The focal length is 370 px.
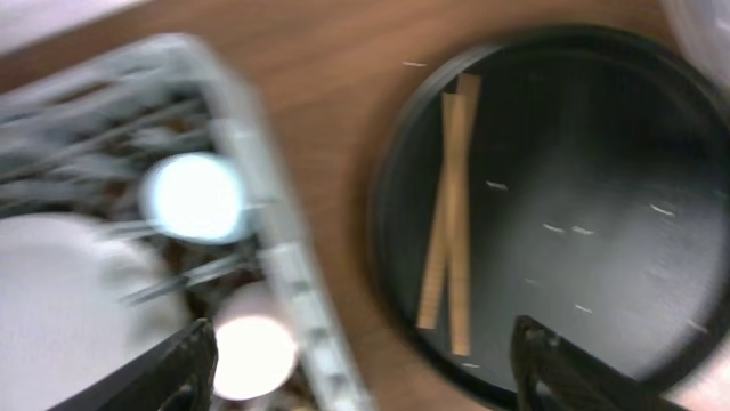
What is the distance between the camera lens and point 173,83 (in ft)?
1.002

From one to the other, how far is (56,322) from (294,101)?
0.872ft

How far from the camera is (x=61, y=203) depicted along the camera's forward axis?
0.337 metres

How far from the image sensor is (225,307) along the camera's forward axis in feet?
0.898

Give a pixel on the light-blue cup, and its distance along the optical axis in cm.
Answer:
(195, 196), 24.9 cm

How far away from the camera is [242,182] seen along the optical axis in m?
0.254

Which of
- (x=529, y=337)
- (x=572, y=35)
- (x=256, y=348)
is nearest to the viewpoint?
(x=529, y=337)

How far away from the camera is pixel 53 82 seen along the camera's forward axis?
0.841 feet

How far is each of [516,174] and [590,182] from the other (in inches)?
2.83

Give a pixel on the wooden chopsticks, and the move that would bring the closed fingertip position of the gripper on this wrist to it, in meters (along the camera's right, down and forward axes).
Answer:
[448, 228], offset (0.079, -0.013, 0.253)

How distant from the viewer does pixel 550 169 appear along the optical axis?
0.351m

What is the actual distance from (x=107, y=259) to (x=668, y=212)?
507mm

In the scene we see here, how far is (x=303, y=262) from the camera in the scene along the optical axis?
0.312m

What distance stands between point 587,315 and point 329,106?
31.7 cm

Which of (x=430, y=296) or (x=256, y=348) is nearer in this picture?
(x=256, y=348)

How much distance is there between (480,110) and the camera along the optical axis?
0.351 m

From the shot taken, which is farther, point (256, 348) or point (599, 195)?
point (599, 195)

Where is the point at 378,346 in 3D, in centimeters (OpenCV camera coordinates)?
(1.2, 13.3, 35.3)

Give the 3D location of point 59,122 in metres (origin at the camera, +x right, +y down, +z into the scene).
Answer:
(-0.248, -0.068, 0.298)
